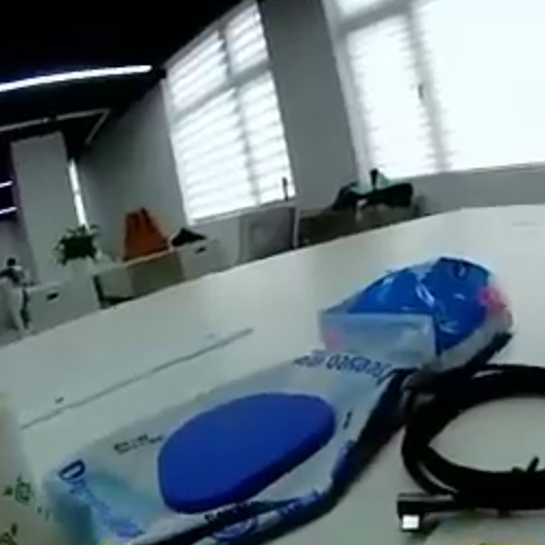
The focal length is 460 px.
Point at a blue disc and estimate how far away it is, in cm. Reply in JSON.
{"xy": [251, 439], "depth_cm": 25.1}
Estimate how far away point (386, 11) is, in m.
2.32
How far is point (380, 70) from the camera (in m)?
2.52
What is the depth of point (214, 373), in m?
0.42
